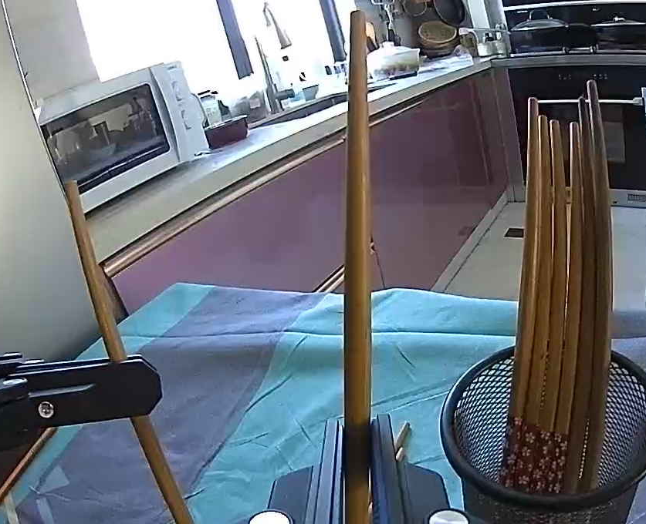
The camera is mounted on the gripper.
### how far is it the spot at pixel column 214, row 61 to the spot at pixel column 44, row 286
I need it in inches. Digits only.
53.3

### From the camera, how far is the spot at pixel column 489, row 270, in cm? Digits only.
179.9

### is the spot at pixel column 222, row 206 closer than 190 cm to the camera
yes

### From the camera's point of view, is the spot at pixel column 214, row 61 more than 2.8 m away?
no

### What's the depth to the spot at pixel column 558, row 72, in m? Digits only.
1.884

